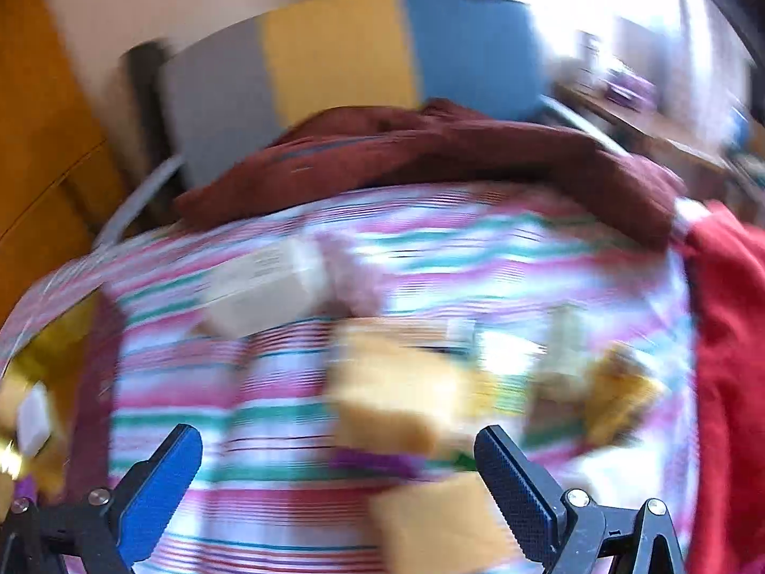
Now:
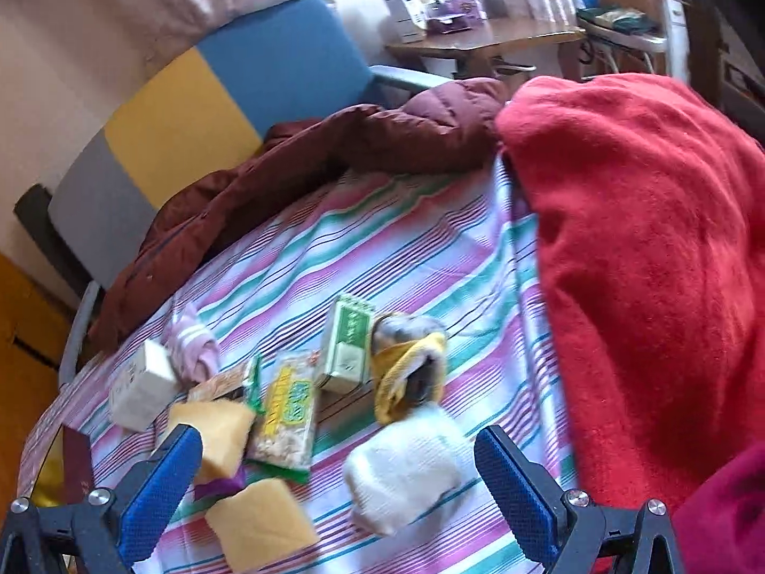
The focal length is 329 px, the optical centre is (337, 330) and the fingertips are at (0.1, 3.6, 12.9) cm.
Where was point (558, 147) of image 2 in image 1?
[739, 279]
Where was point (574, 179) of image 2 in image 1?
[741, 309]
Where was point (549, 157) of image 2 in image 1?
[731, 283]
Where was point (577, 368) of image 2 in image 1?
[715, 454]
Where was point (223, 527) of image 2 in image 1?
[407, 518]
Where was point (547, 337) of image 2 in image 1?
[695, 419]
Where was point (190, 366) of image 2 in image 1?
[360, 292]
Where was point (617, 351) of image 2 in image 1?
[734, 452]
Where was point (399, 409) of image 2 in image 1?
[615, 433]
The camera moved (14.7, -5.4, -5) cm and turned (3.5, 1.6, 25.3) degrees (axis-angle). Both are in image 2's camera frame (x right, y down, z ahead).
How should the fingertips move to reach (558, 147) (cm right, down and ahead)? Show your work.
Match in image 1: (739, 279)
Lens distortion: too large to triangulate
Depth: about 18.7 cm
Right of the camera: about 17.6 cm
Down from the camera: about -14.6 cm
From the fingertips = (right, down, depth) - fingertips = (17.6, -14.6, 18.7) - (0.1, 3.6, 12.9) = (17.5, -18.2, 5.8) cm
Between the fingers? no
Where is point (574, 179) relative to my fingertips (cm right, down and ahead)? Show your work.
Match in image 1: (741, 309)
Lens distortion: too large to triangulate
Depth: about 18.2 cm
Right of the camera: about 18.0 cm
Down from the camera: about -11.5 cm
From the fingertips = (right, down, depth) - fingertips = (18.0, -11.5, 18.2) - (0.1, 3.6, 12.9) = (17.9, -15.1, 5.3) cm
Between the fingers? no
